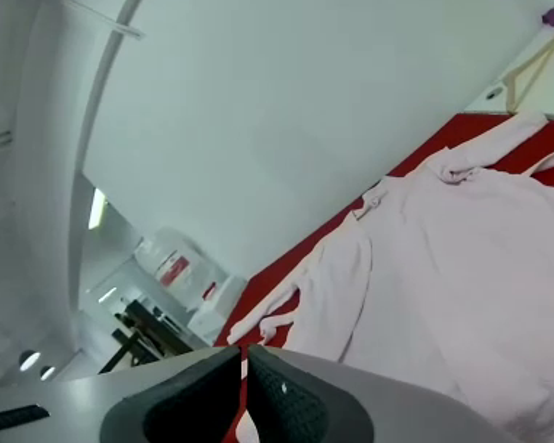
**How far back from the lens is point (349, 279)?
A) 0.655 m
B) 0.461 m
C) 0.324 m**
B)

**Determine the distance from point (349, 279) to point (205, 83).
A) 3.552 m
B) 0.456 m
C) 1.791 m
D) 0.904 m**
D)

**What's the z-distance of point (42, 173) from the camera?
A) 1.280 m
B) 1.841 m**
A)

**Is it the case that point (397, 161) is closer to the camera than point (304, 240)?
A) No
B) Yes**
B)

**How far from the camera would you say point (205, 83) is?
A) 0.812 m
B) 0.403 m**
A)

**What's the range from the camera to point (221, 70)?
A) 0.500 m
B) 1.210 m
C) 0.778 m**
C)

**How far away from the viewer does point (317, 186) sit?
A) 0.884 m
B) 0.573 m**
A)

